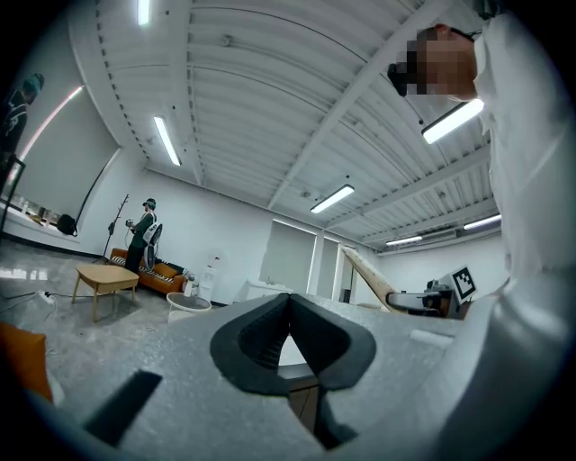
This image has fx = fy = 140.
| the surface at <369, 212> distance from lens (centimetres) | 289.4 |
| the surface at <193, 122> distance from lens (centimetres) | 164.9 |
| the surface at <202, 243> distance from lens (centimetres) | 306.8 |
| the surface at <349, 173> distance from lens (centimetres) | 222.9 |
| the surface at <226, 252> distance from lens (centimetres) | 325.2 |
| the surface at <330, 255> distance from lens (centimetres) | 460.4 |
